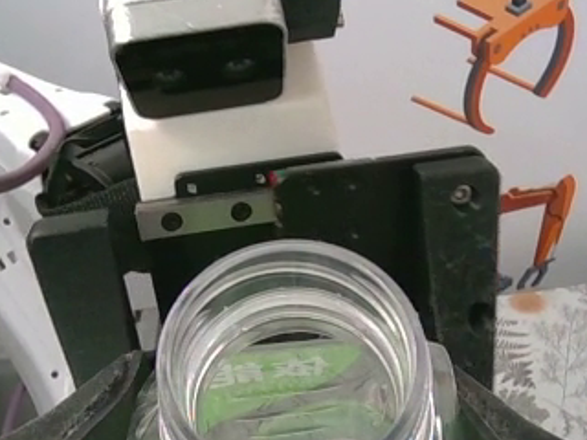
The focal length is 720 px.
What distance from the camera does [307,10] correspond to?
0.587 feet

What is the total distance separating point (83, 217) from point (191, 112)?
41 mm

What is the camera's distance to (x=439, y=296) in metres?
0.191

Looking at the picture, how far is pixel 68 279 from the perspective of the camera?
0.184m

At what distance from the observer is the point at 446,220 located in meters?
0.189

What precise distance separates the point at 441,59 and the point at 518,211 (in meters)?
0.220

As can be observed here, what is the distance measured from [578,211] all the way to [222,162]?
29.59 inches

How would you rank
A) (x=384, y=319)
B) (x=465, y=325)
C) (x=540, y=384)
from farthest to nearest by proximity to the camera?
1. (x=540, y=384)
2. (x=465, y=325)
3. (x=384, y=319)

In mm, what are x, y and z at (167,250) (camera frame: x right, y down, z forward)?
(-36, 9, 206)

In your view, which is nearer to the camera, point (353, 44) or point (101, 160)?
point (101, 160)

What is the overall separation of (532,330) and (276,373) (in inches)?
27.41

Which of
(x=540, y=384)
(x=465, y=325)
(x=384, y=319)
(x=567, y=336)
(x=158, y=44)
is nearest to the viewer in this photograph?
(x=384, y=319)

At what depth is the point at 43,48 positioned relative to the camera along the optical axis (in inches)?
28.36

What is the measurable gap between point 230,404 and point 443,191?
8.6 cm

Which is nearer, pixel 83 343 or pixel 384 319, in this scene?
pixel 384 319

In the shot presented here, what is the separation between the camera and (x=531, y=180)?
83.6 cm

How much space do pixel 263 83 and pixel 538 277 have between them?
2.612ft

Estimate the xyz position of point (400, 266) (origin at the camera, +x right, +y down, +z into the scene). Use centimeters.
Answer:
(3.1, 1.4, 20.5)

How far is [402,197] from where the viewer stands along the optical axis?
0.654 ft

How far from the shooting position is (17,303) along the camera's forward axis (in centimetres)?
49.8

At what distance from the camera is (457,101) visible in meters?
0.777

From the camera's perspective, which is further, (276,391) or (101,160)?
(101,160)

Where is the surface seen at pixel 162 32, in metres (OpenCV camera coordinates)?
(-0.030, -0.042, 0.168)
